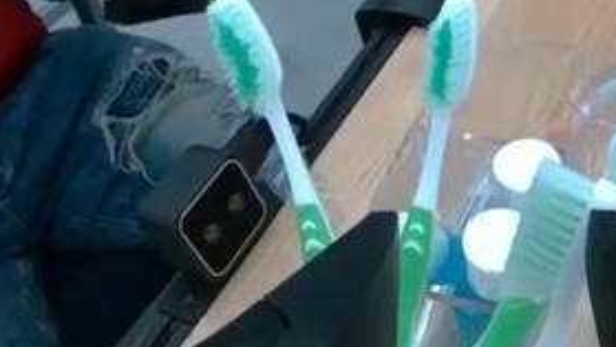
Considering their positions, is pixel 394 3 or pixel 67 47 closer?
pixel 394 3

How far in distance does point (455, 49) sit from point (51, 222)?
0.625m

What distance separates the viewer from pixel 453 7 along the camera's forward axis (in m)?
0.184

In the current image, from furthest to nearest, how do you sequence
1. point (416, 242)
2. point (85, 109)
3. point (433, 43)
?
1. point (85, 109)
2. point (416, 242)
3. point (433, 43)

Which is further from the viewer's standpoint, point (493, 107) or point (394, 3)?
point (394, 3)

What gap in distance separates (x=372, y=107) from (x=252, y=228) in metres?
0.100

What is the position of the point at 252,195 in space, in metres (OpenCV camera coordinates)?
(-0.024, 0.010, 0.350)

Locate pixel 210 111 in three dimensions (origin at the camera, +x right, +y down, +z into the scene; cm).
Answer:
(-10.0, -6.7, 78.9)

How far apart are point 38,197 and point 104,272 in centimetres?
9.6

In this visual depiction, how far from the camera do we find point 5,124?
2.313 feet

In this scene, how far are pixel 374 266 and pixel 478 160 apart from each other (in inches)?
11.11

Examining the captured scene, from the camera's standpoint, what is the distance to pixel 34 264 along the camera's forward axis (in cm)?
72.7

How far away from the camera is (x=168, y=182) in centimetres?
33.2

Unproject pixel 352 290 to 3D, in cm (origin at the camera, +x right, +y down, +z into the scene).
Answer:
(0.5, 1.2, 7.8)

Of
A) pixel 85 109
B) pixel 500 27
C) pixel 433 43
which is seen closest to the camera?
pixel 433 43

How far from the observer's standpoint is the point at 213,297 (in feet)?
1.135

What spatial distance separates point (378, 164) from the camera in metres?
0.373

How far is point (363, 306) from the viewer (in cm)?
7.5

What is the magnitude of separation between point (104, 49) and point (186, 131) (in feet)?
0.402

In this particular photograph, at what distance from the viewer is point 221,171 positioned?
329 millimetres

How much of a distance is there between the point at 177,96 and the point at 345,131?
423mm

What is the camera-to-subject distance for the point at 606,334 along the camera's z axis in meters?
0.094
